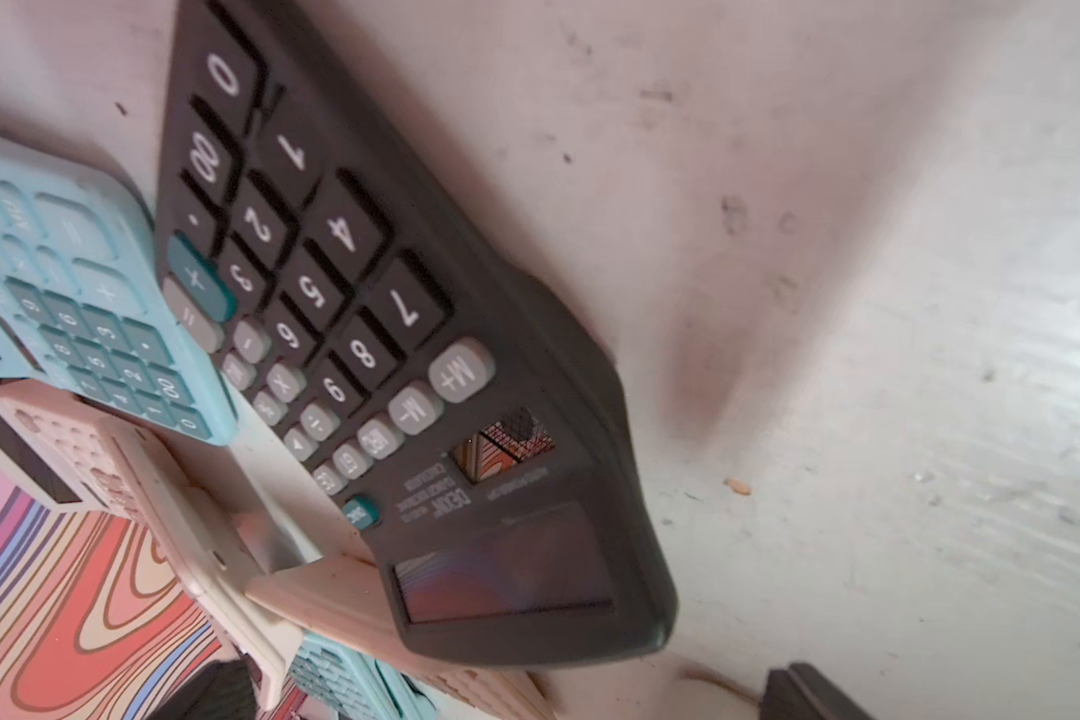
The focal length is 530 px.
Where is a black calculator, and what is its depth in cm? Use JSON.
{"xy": [425, 375], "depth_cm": 11.9}
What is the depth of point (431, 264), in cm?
10.1
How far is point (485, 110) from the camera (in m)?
0.097
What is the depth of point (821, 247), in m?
0.086
